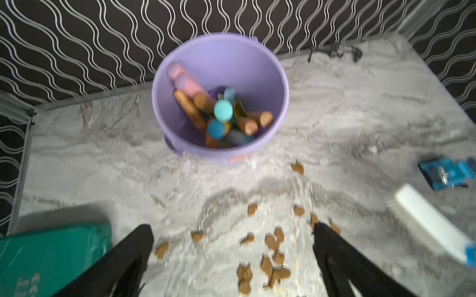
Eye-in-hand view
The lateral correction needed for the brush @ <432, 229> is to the right.
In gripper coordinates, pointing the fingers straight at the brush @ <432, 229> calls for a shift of 256 millimetres to the right and 106 millimetres down.
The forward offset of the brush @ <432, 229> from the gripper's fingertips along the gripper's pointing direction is 81 millimetres.
